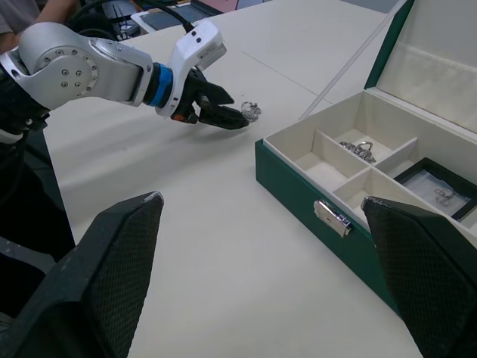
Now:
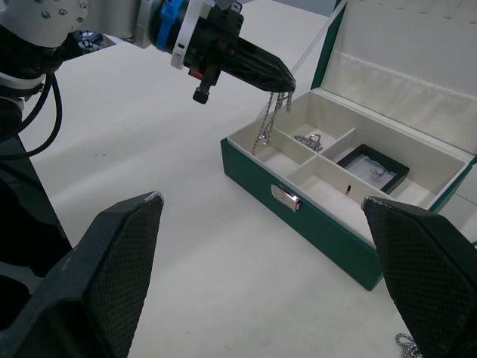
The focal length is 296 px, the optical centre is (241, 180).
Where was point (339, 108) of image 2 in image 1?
[398, 113]
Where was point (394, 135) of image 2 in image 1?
[472, 149]
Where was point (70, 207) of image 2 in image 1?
[82, 204]
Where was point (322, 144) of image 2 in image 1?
[374, 155]
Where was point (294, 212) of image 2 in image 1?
[341, 237]
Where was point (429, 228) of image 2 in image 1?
on the gripper
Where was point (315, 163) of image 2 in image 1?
[367, 177]
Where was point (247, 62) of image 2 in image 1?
moved
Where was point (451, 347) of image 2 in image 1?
on the gripper
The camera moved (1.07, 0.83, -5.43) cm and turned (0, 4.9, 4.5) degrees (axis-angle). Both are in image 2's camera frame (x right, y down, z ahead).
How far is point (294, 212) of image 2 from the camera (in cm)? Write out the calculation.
Match in image 1: (341, 237)
Lens distortion: small
Without the rotation = (341, 237) rotated by (0, -4.9, -4.5) degrees = (318, 229)
Parallax in x = 318 - 294 = 24 px
Pixels from centre = 318 - 241 = 77 px
Depth = (focal length × move right - pixels from centre × move ahead) / parallax = (296 × 1.07 - 77 × (-5.43)) / 24 = (316.72 - (-418.11)) / 24 = 734.83 / 24 = 30.6 cm
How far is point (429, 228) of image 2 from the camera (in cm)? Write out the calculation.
Match in image 1: it moves with the camera, so can't triangulate
Estimated depth ≈ 7.1 cm
